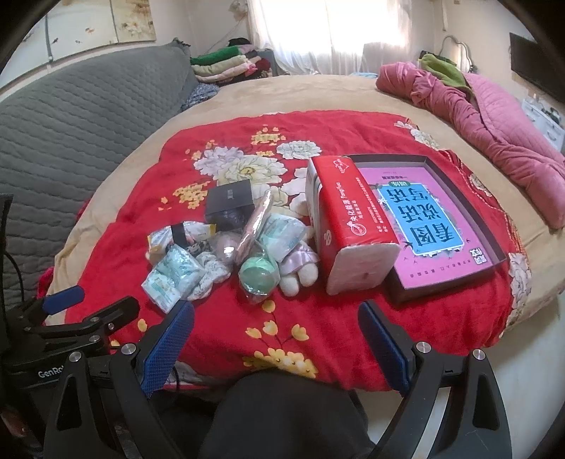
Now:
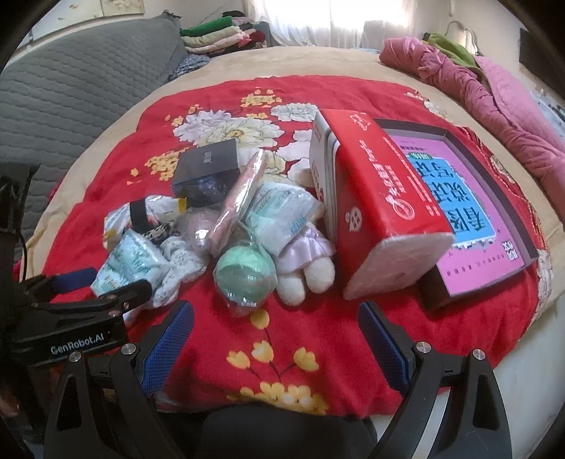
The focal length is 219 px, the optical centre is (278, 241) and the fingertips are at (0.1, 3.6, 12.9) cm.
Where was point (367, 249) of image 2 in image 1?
[334, 256]
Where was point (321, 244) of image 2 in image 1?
[310, 255]
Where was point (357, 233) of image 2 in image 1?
[329, 246]
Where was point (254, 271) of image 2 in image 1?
[265, 270]
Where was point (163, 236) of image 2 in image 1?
[198, 251]
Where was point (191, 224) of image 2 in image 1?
[220, 242]
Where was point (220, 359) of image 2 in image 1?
[241, 332]
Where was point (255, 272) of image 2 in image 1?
[265, 271]
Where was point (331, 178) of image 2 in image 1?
[317, 210]
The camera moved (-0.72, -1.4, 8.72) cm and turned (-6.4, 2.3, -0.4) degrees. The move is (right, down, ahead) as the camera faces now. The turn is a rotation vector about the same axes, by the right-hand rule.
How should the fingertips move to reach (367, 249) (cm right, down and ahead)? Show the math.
Match in image 1: (334, 256)
Lens distortion: too large to triangulate
Estimated depth ≈ 12.5 cm
Right of the camera ≈ 5.4 cm
Down from the camera ≈ 0.5 cm
Offset = (right, down, depth) − fingertips = (5.4, 0.5, 12.5) − (0.1, 3.6, 12.9) = (5.3, -3.1, -0.4) cm
Is that point where the fingertips would close? no
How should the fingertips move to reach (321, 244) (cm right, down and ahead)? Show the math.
Match in image 1: (310, 255)
Lens distortion: small
Corrected for the turn = (310, 255) rotated by (6.4, -2.3, 0.4) degrees = (301, 231)
Shift in x = 301 − 321 = -20 px
Pixels from centre = 301 − 278 = 23 px
Depth = (focal length × move right − pixels from centre × move ahead) / shift = (219 × (-0.72) − 23 × 8.72) / (-20) = (-157.68 − 200.56) / (-20) = -358.24 / (-20) = 17.9 cm
Right of the camera = (x − centre x) × depth / focal length = (321 − 278) × 17.9 / 219 = 3.5 cm
Down from the camera = (y − centre y) × depth / focal length = (244 − 241) × 17.9 / 219 = 0.2 cm
Offset = (right, down, depth) − fingertips = (3.5, 0.2, 17.9) − (0.1, 3.6, 12.9) = (3.4, -3.4, 5.0) cm
Is that point where the fingertips would close? no
